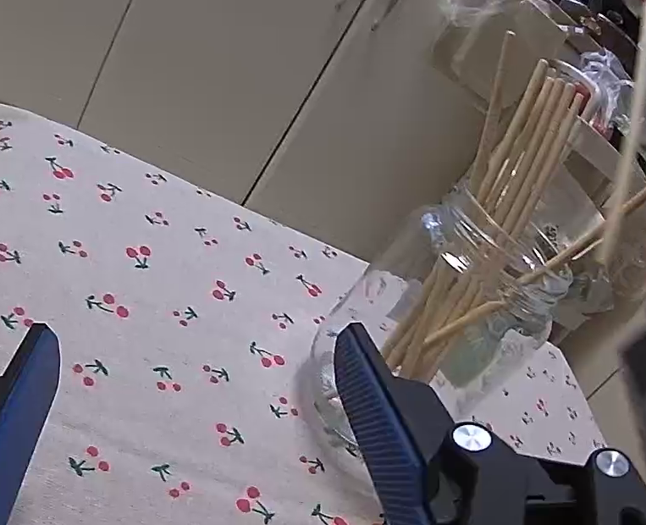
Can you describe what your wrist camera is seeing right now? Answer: I see a clear glass jar lying tilted in the view, with a bunch of thin wooden sticks poking out of its mouth, on a white cloth with a cherry pattern. My dark blue gripper fingers are in the foreground. Beyond the cloth there is a tiled floor, with some clutter in the upper right corner.
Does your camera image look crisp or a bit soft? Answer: A bit soft
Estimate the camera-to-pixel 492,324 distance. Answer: 195 millimetres.
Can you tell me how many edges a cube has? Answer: Twelve edges
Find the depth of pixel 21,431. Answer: 80 millimetres.
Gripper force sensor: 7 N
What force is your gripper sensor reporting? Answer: 7 N
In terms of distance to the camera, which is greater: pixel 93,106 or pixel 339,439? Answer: Pixel 93,106.
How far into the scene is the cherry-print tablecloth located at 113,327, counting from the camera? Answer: 201 millimetres.
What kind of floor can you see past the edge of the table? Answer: Beige tiles
